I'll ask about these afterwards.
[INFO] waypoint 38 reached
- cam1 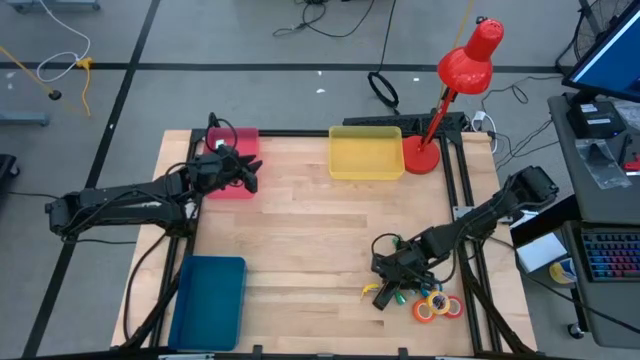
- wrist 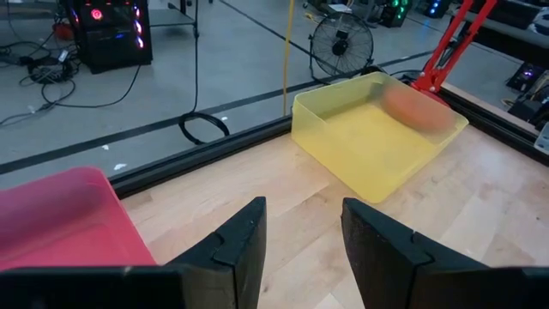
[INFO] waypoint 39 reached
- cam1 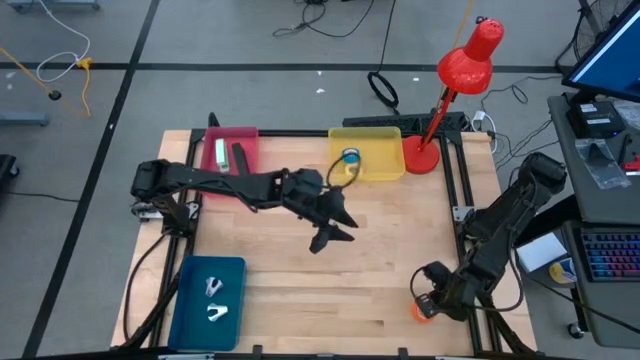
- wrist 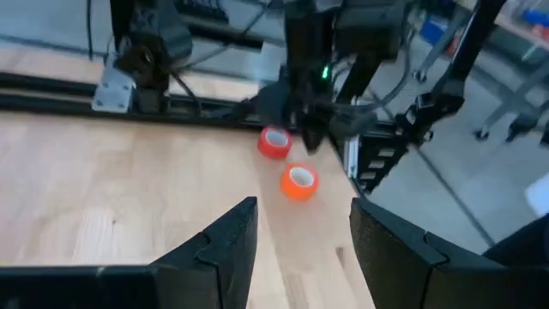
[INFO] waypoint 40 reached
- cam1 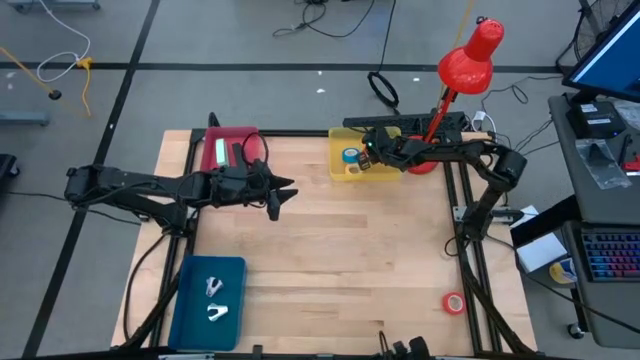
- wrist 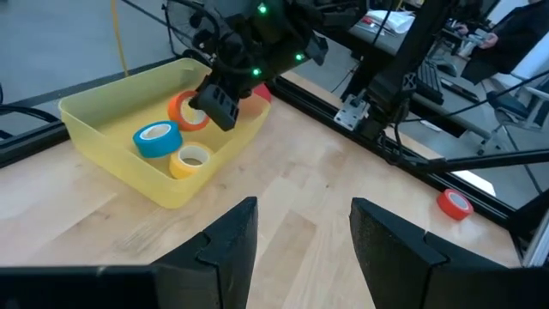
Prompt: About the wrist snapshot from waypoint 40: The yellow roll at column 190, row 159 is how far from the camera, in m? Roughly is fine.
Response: ~0.4 m.

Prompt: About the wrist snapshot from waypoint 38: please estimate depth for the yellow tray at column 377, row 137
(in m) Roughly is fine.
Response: ~0.5 m.

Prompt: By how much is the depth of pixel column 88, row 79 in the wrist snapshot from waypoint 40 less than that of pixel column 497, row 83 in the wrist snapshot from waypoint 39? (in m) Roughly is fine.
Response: 1.4 m.

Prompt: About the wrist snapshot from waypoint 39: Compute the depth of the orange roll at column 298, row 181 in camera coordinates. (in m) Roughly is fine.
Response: ~0.5 m.

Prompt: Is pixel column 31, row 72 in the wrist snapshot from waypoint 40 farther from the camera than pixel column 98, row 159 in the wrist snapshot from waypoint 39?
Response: Yes.

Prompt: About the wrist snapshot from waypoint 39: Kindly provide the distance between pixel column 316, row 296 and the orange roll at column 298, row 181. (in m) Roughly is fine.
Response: ~0.2 m.

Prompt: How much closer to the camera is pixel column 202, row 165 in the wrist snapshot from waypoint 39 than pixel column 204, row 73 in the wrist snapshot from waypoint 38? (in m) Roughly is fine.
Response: 1.8 m.

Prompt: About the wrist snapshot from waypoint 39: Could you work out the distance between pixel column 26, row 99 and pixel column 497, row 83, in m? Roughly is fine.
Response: ~4.1 m.

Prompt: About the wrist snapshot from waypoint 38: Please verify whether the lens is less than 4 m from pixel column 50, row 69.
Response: Yes.

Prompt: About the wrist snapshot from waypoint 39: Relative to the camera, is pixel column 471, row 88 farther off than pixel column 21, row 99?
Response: Yes.

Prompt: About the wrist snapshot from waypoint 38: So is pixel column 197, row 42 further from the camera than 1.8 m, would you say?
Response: Yes.

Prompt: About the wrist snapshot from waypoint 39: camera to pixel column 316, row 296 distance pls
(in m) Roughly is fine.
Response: ~0.4 m.

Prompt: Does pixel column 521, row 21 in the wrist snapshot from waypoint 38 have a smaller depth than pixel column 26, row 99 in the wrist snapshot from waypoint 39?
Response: No.

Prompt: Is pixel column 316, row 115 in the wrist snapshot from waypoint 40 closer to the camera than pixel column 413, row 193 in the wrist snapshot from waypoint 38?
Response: No.

